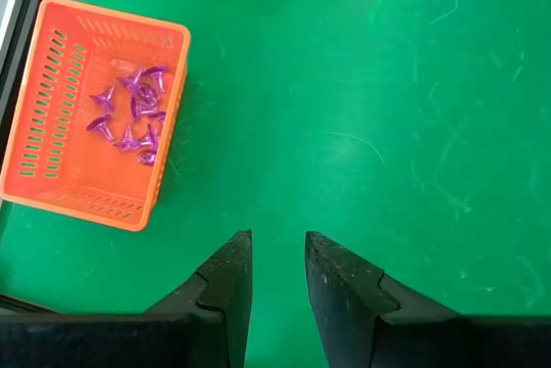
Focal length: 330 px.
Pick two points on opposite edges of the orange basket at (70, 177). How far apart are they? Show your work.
Physical size: about 11.6 cm
Edges: (18, 96), (171, 131)
Size in the image = sqrt((171 - 18)^2 + (131 - 96)^2) = 157 px
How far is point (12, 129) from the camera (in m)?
0.240
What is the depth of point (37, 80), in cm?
24.7
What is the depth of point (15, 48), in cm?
28.4
